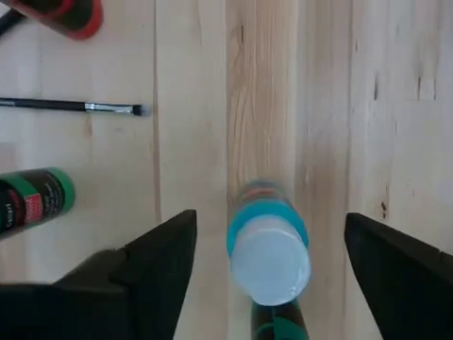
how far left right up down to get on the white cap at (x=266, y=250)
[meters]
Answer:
0.002 m left, 0.009 m down.
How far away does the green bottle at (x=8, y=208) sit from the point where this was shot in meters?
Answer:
Around 0.146 m.
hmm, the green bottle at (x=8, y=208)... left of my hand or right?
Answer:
Left.
